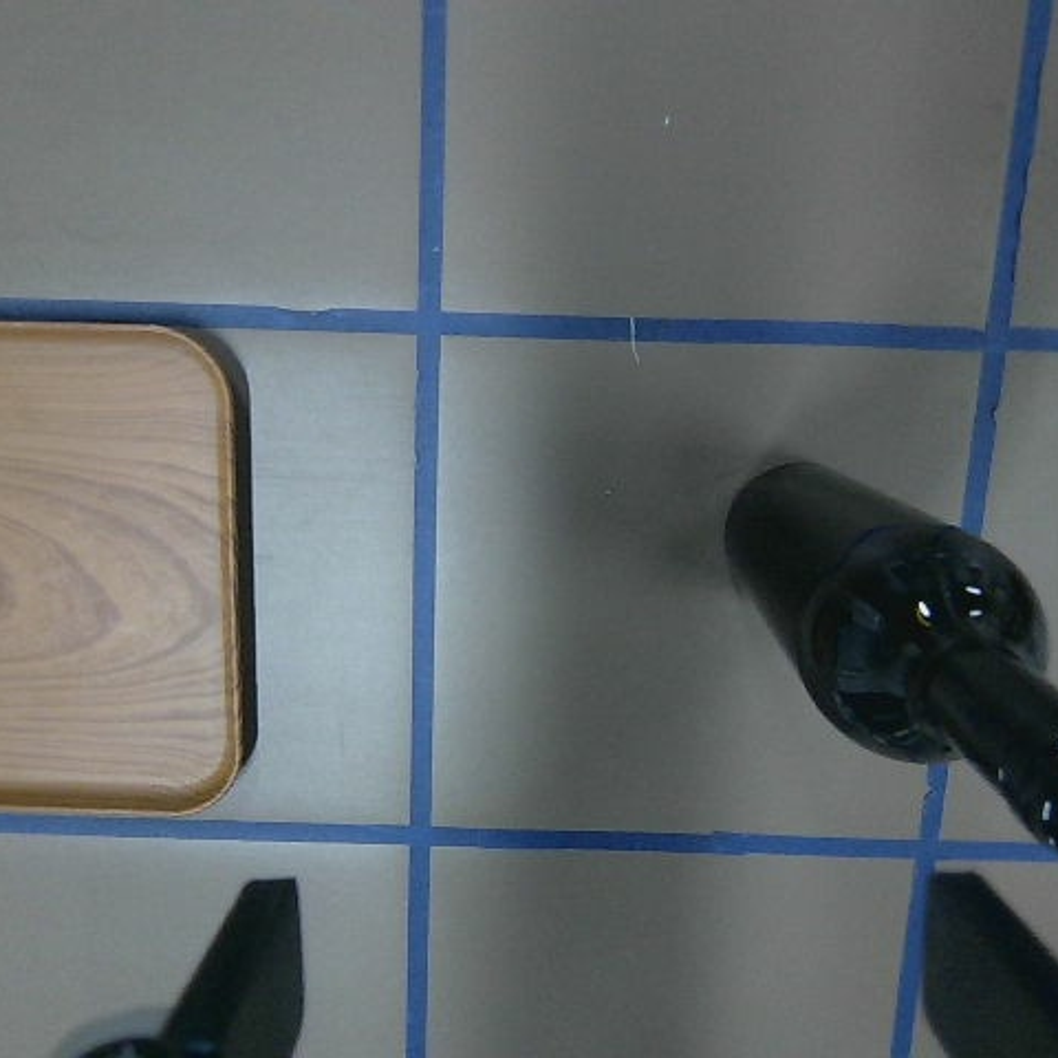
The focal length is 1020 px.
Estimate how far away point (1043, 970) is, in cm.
11.7
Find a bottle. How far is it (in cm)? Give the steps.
Location: (909, 627)
Endpoints: (895, 757), (1004, 558)
Apparent size = √((1004 - 895)² + (757 - 558)²) = 227 px
Real size ≈ 6.7 cm
Distance = focal length × real size / apparent size = 1020 × 6.7 / 227 = 30.1 cm
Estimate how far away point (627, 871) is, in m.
0.49
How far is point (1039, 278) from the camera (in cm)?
43.1
